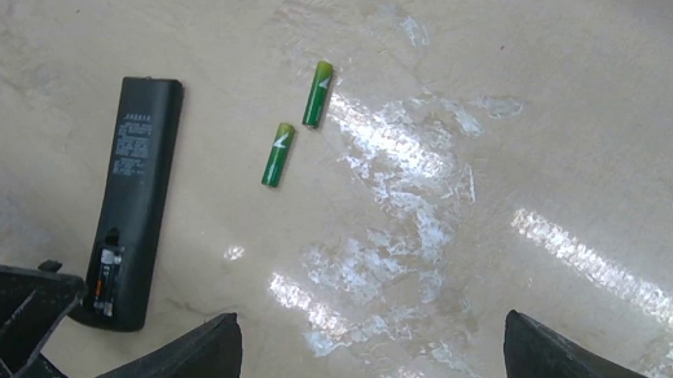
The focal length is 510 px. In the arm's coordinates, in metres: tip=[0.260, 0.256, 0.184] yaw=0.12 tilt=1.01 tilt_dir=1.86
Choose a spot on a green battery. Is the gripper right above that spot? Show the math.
Green battery: pixel (322, 74)
Where the gripper would land: (447, 322)
Gap right in the image ≈ -0.077 m
Gap up in the image ≈ 0.162 m
Image right, in the arm's axes = (cos(yaw), sin(yaw)) = (cos(0.12), sin(0.12)) = (0.993, 0.120)
Image up, in the arm's axes = (-sin(yaw), cos(yaw)) = (-0.120, 0.993)
Move = gap right * image right + gap up * image up = -0.077 * (0.993, 0.120) + 0.162 * (-0.120, 0.993) = (-0.096, 0.152) m
New position = tip + move = (0.260, 0.256) + (-0.096, 0.152) = (0.164, 0.408) m
Distance to move = sqrt((-0.096)^2 + 0.152^2) = 0.180 m
Lined up (within 0.02 m)? 0.180 >= 0.02, so no
